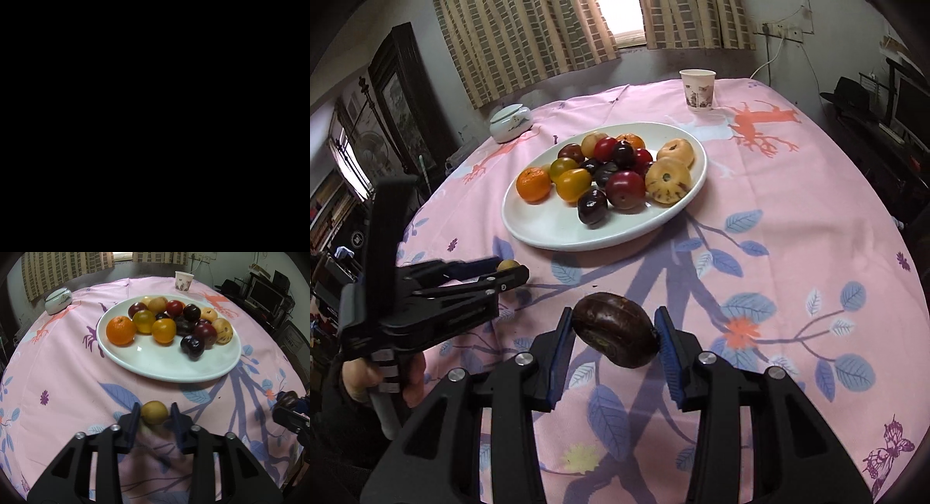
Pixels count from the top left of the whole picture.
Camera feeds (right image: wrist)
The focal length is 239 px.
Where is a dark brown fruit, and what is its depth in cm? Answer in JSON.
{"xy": [614, 334], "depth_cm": 9.7}
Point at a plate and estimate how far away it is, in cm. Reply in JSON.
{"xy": [550, 233], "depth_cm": 25.4}
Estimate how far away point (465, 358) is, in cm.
18.1
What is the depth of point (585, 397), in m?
0.14
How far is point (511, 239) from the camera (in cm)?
27.4
